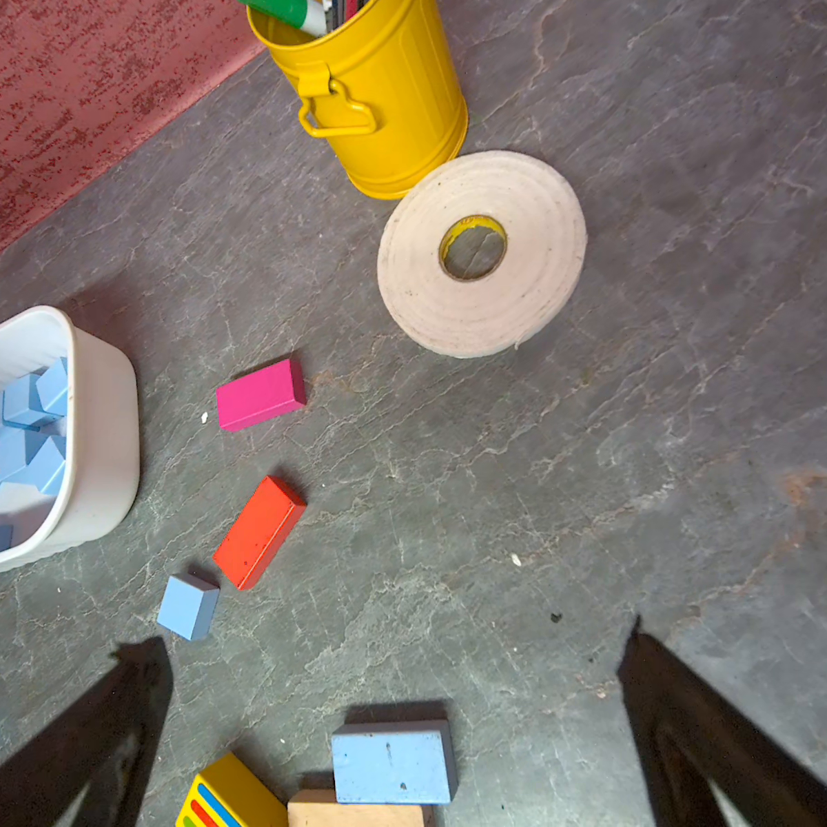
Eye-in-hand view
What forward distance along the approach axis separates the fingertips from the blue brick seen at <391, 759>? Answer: Roughly 6.8 centimetres ahead of the tips.
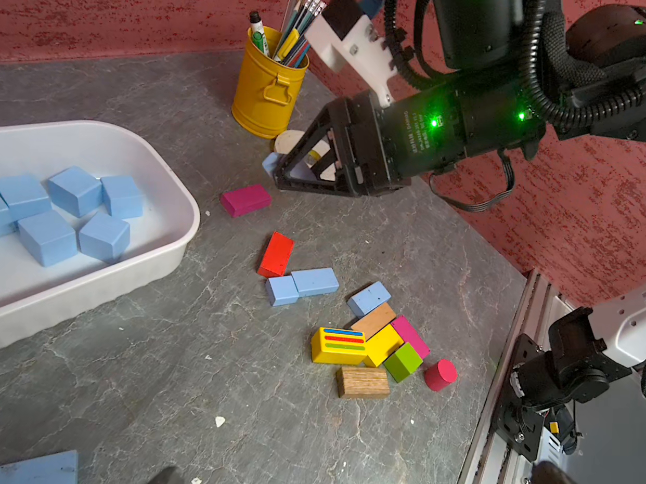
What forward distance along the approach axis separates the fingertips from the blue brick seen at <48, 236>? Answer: Roughly 22.8 centimetres ahead of the tips.
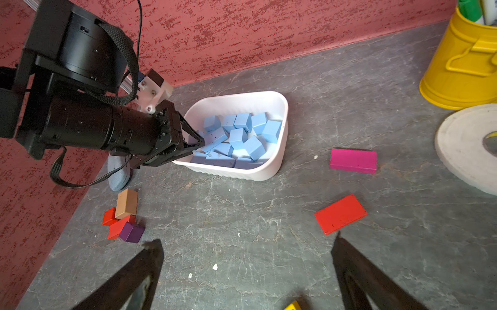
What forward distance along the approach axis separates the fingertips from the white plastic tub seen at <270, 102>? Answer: Roughly 29.4 centimetres ahead of the tips.
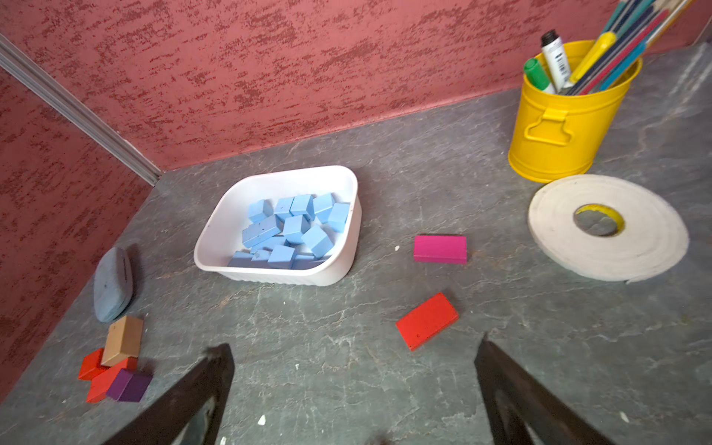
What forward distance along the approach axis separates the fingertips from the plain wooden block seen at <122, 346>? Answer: Roughly 17.9 centimetres ahead of the tips.
